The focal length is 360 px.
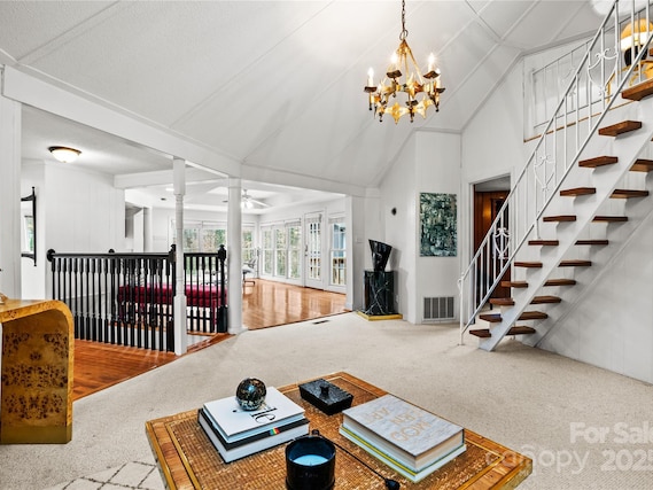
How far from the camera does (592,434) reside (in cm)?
222

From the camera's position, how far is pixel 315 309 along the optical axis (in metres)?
6.43

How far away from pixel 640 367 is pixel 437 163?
3.23m

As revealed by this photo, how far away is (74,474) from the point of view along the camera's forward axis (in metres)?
1.80

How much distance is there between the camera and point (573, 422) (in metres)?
2.36

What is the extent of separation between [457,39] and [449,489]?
457 centimetres

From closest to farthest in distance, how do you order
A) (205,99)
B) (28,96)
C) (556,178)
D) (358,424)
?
(358,424) < (28,96) < (205,99) < (556,178)

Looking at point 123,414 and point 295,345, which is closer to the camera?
point 123,414

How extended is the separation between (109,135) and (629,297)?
4685mm

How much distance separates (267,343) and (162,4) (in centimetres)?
331

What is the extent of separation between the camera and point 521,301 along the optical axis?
11.8ft

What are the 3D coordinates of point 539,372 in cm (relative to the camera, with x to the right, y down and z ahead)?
(192, 114, 328)

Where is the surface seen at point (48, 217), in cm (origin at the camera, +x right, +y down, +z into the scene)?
(-374, -37, 481)

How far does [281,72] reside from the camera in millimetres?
3527

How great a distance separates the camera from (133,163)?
16.5ft

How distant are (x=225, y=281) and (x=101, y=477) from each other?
10.0 feet

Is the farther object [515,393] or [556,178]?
[556,178]

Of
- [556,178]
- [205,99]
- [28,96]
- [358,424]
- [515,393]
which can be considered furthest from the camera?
[556,178]

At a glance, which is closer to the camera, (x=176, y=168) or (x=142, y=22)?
(x=142, y=22)

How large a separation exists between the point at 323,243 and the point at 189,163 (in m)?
5.41

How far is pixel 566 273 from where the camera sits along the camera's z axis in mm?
3811

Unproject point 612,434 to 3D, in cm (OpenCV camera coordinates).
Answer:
(174, 115, 222)

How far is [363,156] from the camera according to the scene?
18.0ft
